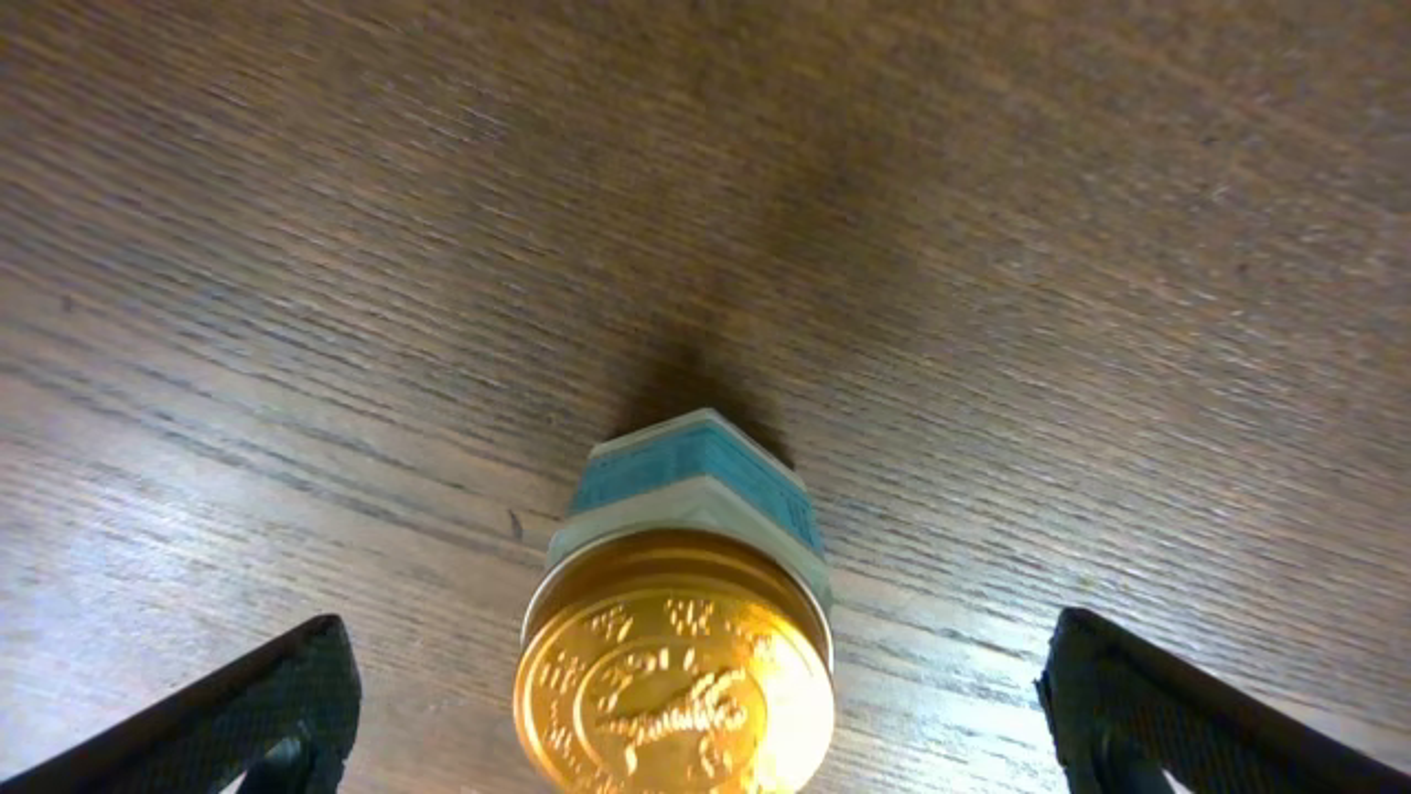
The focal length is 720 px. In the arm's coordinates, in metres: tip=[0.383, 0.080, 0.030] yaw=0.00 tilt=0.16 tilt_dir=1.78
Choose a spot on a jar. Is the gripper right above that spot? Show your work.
Jar: at (675, 660)
Where the gripper would land: (700, 651)
Offset right in the picture ≈ -0.002 m
Offset up in the picture ≈ 0.007 m
Picture right, in the arm's axes = (cos(yaw), sin(yaw)) = (cos(0.00), sin(0.00)) = (1.000, 0.000)
Picture up, in the arm's axes = (-sin(yaw), cos(yaw)) = (0.000, 1.000)
Move = offset right × picture right + offset up × picture up = -0.002 × (1.000, 0.000) + 0.007 × (0.000, 1.000) = (-0.002, 0.007) m
Target = tip + move = (0.383, 0.080) + (-0.002, 0.007) = (0.381, 0.087) m
Distance to move = √((-0.002)² + 0.007²) = 0.007 m
Lined up (within 0.02 m)? 0.007 < 0.02, so yes
